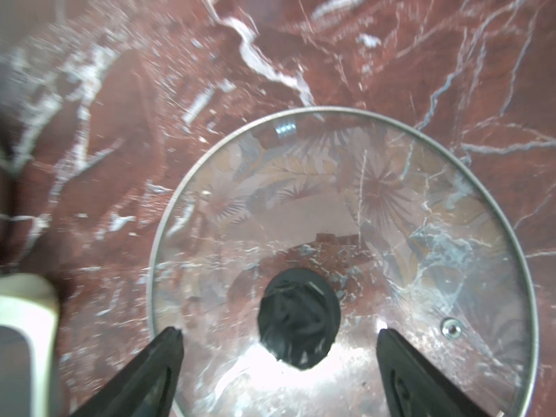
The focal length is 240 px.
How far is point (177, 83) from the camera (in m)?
0.20
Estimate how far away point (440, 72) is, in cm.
15.0
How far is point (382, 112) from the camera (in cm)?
15.7
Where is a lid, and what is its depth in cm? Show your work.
Pixel: (325, 190)
Opposite edges: (150, 263), (524, 262)
Apparent size = √((524 − 150)² + (263 − 262)²) = 374 px
True size ≈ 24.9 cm
Depth = focal length × true size / apparent size = 240 × 24.9 / 374 = 16.0 cm
